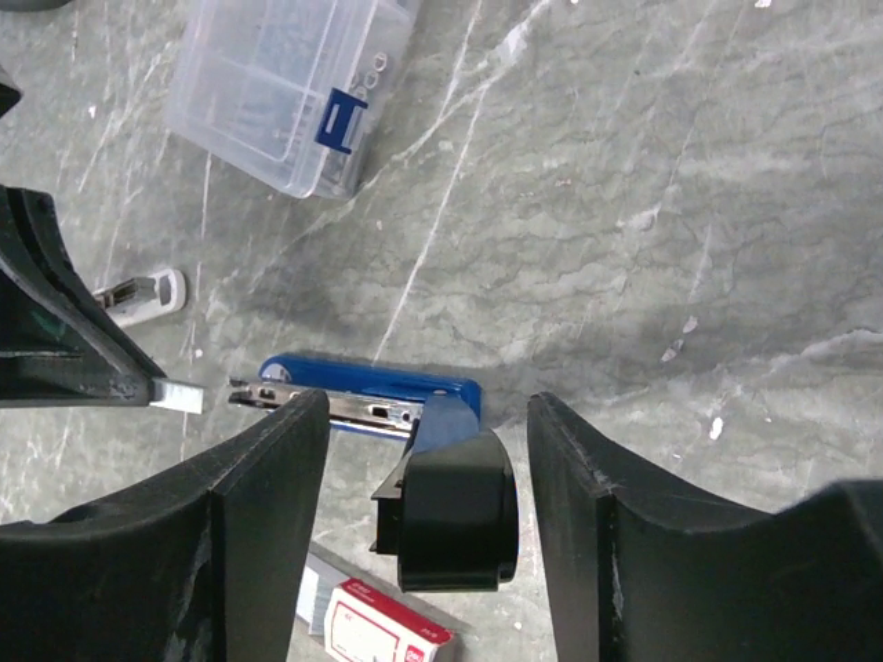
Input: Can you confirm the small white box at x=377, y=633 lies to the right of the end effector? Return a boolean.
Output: False
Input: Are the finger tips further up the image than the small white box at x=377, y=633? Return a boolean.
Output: True
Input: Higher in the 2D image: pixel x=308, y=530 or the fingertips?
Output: The fingertips
